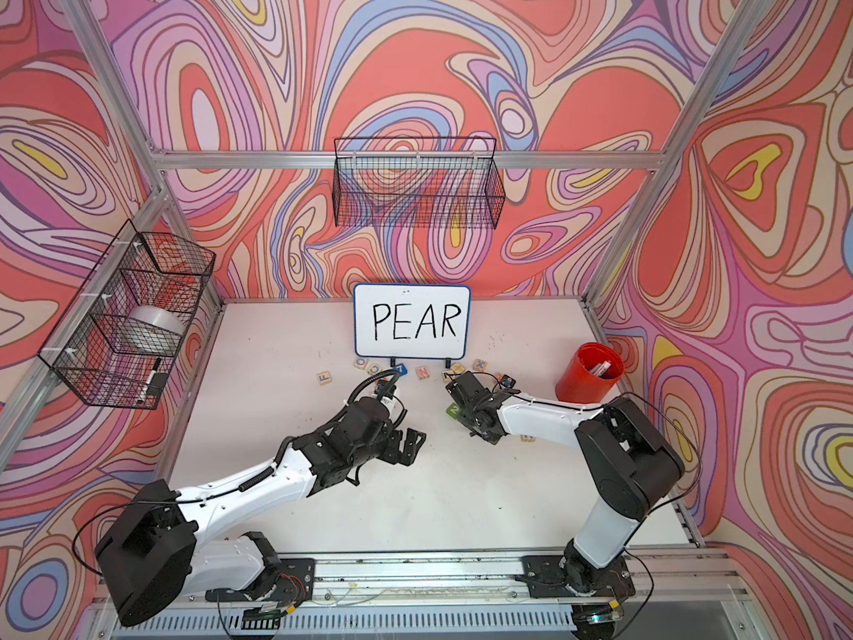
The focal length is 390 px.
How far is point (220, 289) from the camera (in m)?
1.23
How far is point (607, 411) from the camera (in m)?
0.53
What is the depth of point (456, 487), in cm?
86.8
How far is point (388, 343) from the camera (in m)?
1.05
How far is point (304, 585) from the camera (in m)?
0.73
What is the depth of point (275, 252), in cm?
113.0
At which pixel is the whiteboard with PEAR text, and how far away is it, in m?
(403, 321), 1.024 m
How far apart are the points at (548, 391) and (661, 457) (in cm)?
52.8
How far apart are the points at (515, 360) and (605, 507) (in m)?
0.57
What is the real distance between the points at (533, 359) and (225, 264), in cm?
93.3
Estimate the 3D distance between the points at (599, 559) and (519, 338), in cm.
62.4
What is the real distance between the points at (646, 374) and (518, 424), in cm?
58.2
